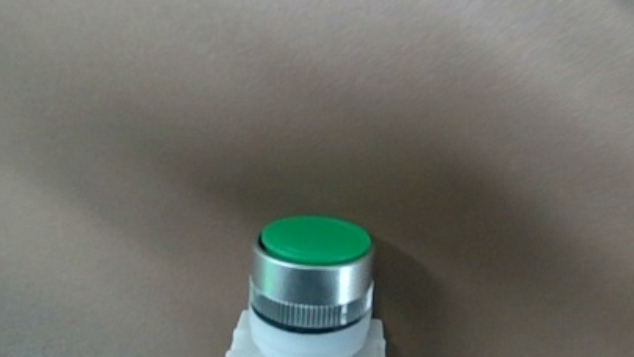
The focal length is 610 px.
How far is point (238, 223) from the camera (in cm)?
15.1
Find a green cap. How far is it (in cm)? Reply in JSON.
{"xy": [315, 241], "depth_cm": 12.8}
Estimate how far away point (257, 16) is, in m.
0.133
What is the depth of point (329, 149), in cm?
14.4
